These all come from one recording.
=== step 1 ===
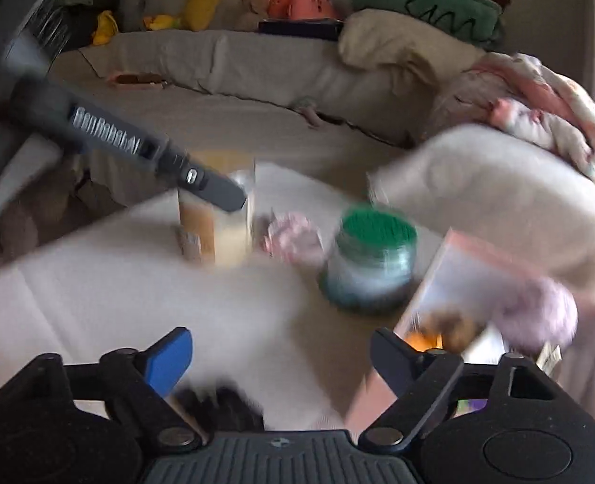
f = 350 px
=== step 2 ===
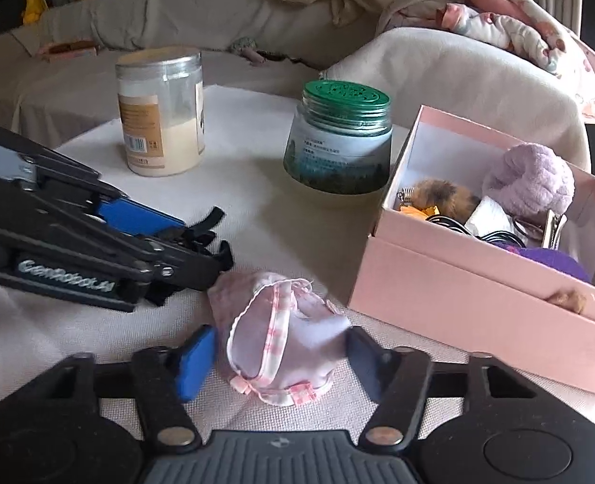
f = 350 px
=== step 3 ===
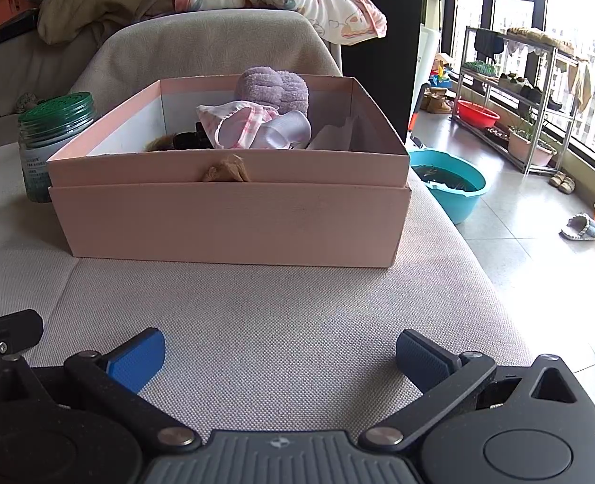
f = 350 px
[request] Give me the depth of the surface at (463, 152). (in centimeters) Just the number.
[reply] 186.5
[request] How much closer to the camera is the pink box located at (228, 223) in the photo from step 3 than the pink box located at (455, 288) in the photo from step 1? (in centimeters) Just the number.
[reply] 16.2
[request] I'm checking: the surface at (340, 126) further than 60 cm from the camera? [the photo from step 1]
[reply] Yes.
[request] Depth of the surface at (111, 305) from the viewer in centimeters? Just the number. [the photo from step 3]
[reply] 16.7
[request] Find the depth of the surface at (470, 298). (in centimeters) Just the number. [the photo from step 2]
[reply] 15.5
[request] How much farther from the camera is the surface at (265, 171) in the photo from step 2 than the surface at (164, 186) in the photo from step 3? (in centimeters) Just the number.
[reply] 14.0
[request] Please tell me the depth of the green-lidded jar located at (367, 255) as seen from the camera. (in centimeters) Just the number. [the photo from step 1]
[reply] 26.9
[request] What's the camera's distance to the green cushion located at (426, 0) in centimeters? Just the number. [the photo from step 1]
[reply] 76.9
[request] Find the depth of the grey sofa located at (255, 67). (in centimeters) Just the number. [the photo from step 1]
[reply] 122.8
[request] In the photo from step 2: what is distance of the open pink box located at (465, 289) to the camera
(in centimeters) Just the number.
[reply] 15.4
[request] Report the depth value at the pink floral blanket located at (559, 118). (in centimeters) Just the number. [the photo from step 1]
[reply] 40.6
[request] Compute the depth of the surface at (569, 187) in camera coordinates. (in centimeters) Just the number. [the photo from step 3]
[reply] 155.8
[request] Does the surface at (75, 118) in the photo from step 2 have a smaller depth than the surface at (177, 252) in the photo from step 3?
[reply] No.
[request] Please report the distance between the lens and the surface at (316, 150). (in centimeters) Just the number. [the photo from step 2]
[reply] 24.3
